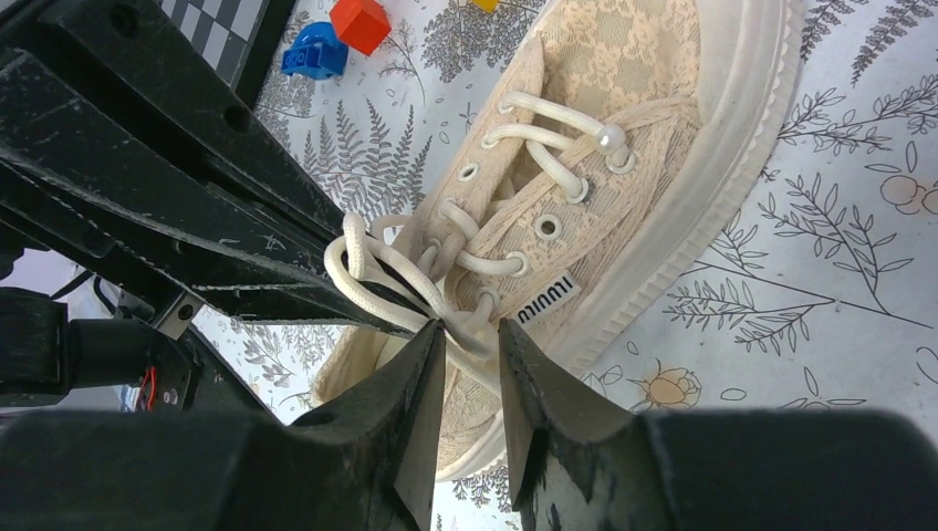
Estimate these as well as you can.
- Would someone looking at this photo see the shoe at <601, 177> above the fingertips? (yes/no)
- yes
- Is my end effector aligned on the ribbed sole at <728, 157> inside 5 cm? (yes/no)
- no
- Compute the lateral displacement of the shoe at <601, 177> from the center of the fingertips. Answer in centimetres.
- 4.2 cm right
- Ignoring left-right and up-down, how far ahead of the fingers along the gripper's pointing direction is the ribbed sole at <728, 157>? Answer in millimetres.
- 45 mm
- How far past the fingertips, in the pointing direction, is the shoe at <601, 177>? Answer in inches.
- 1.6 in
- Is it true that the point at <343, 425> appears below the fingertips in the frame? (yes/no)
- yes
